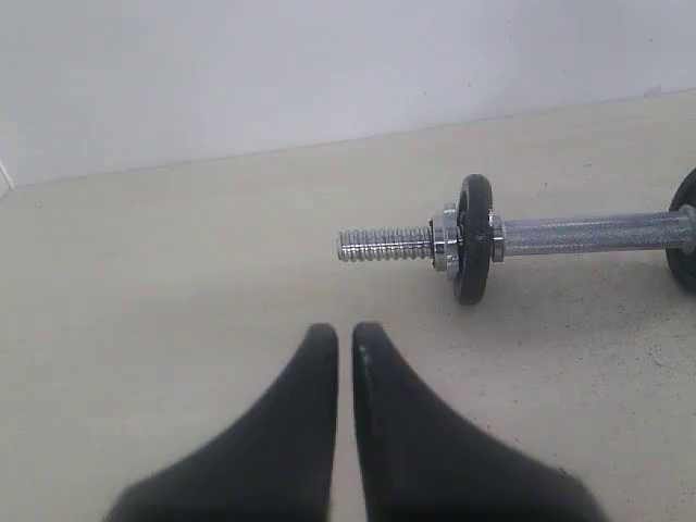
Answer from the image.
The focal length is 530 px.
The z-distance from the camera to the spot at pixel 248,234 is 52 cm.
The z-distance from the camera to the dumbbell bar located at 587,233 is 36 cm.
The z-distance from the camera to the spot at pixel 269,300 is 43 cm.
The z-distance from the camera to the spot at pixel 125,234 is 55 cm.
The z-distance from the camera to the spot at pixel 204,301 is 44 cm.
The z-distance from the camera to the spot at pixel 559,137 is 58 cm.
